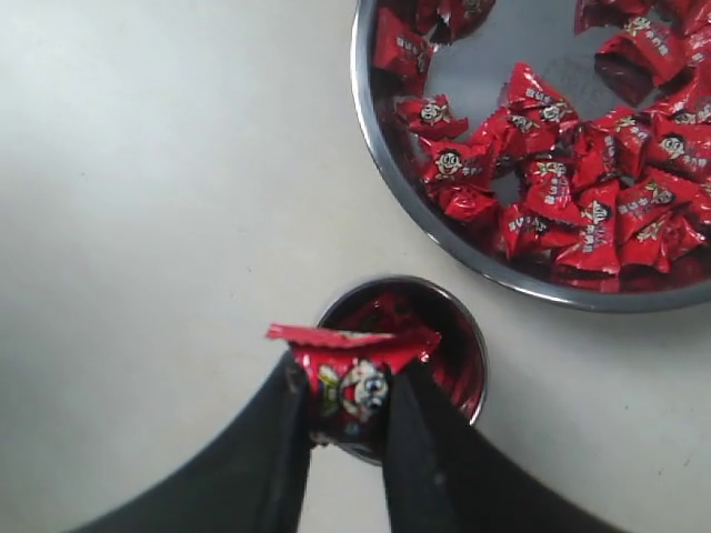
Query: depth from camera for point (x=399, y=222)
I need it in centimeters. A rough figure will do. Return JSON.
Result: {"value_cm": 28}
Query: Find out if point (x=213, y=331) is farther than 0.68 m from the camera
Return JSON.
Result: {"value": false}
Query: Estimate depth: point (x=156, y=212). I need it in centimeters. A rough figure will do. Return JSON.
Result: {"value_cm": 28}
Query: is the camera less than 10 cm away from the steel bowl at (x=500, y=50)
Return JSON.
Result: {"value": false}
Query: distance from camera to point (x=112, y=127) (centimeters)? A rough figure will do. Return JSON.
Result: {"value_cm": 29}
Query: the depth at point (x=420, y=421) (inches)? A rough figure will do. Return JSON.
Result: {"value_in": 3}
